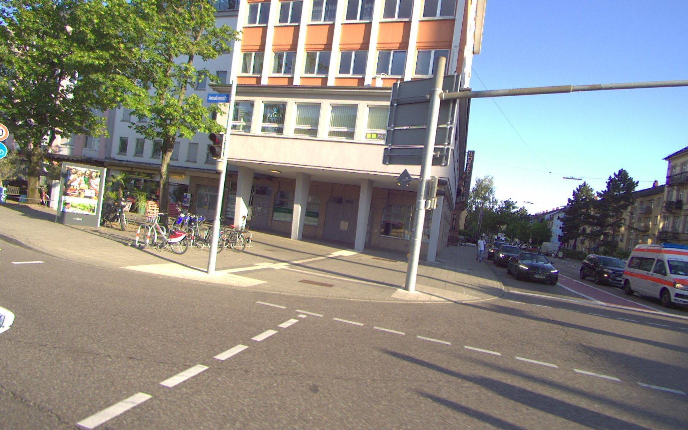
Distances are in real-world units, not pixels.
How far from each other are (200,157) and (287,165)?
45.1 feet

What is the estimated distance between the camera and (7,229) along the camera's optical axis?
34.7 feet

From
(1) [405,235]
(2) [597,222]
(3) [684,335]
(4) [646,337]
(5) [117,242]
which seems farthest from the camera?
(2) [597,222]

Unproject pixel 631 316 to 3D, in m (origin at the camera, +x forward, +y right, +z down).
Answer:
(10.41, 8.42, 2.61)

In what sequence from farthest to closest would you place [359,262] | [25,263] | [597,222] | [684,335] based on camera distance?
1. [597,222]
2. [359,262]
3. [684,335]
4. [25,263]

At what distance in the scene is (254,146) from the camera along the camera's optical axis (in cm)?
1991

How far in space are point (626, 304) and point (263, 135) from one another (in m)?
18.1

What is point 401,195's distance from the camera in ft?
79.2

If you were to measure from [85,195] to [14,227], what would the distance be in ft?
9.77

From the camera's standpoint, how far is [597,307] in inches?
459

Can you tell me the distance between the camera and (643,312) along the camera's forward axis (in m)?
11.6

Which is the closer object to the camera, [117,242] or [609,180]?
[117,242]

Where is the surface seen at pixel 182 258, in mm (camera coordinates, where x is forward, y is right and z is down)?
(10252, -4716, 934)

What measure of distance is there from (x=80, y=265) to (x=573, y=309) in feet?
42.4

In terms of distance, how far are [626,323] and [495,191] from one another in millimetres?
67031

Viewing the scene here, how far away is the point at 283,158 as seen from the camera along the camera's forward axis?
63.4 feet

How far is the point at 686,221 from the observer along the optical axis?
47816 millimetres

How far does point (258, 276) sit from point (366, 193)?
39.8ft

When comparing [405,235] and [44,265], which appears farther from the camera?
[405,235]

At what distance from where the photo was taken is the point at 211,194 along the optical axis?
29452mm

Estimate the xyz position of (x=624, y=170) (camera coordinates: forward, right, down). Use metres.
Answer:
(58.16, 45.86, -8.53)

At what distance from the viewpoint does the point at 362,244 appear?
67.2ft

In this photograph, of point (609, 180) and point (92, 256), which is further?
point (609, 180)
